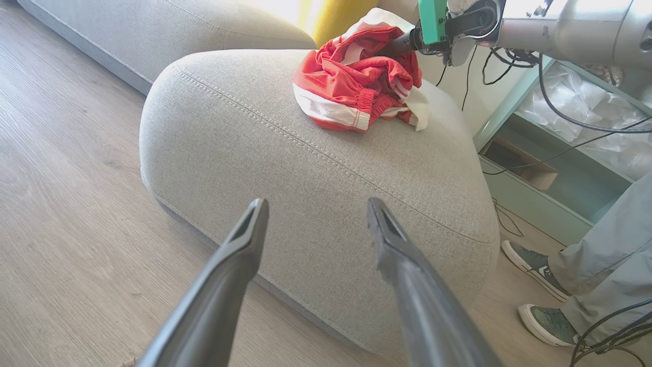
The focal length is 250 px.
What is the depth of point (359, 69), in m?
0.330
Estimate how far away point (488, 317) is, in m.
0.638
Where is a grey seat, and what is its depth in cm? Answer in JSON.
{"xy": [306, 168], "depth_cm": 29.6}
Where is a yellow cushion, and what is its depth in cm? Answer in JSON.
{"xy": [336, 18], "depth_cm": 92.4}
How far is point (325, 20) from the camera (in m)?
0.930
